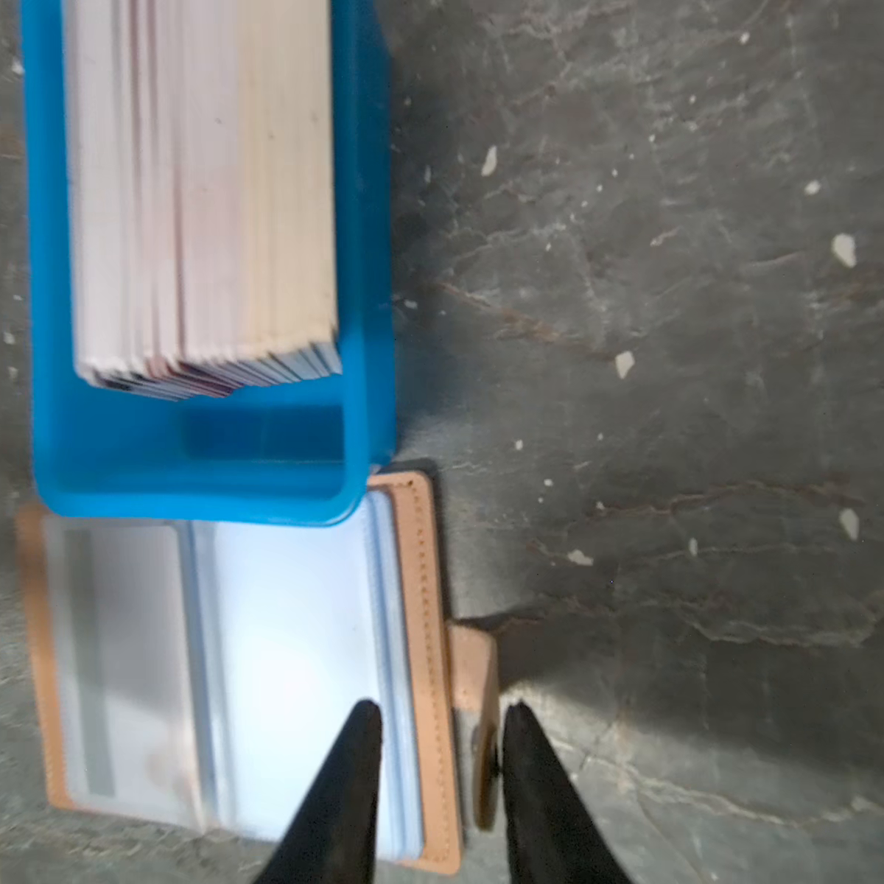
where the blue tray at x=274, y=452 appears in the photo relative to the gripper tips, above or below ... above
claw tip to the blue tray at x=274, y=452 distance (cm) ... 9.5
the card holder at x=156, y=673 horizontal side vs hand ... left
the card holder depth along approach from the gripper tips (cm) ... 5.2
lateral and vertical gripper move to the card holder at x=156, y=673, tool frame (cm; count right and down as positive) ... -9.8, 5.0
